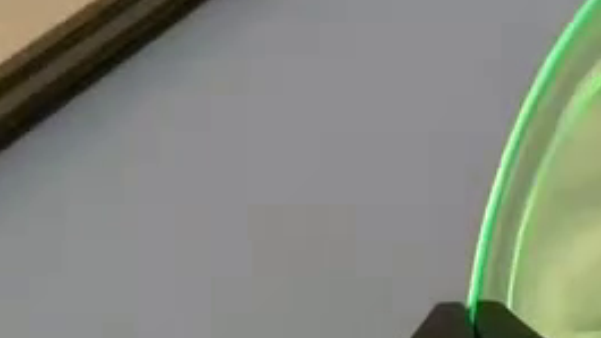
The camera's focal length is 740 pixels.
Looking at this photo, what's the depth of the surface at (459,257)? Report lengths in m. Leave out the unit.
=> 0.294
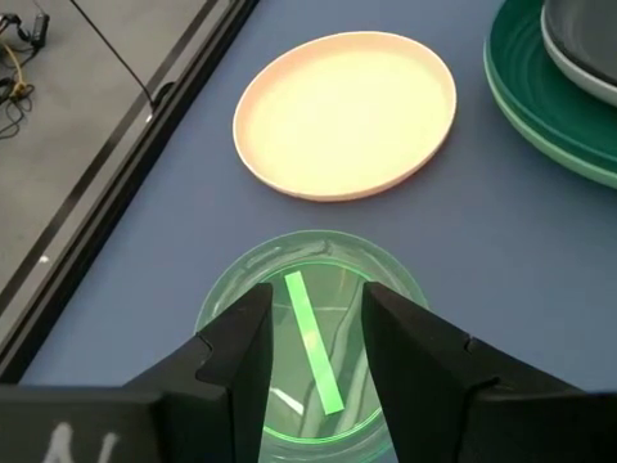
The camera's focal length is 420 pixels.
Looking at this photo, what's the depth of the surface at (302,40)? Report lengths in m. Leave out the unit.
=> 0.442
